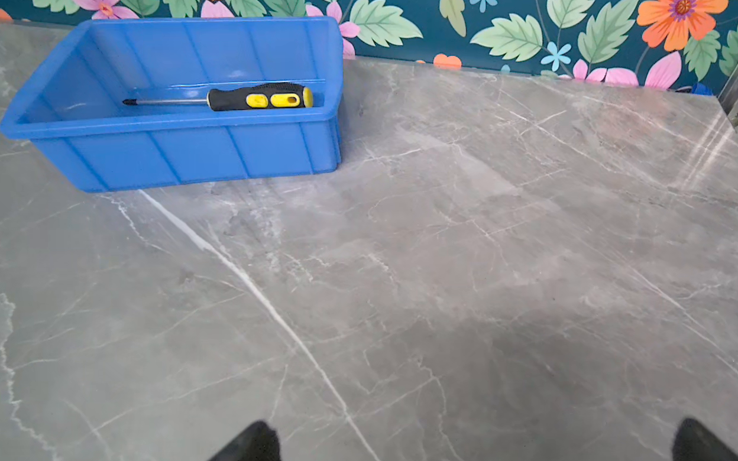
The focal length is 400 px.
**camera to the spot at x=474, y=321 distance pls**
24.5 cm.

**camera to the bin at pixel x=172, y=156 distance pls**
31.9 cm.

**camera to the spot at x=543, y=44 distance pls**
39.4 cm.

